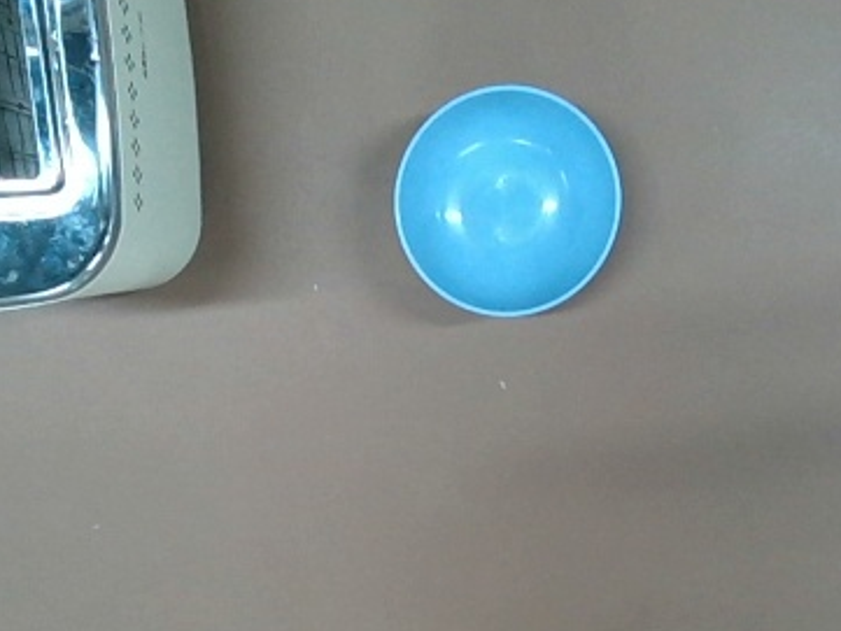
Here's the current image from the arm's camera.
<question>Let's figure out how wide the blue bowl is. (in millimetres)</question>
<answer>It measures about 135 millimetres.</answer>
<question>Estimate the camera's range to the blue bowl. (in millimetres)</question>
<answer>I'd say 573 millimetres.</answer>
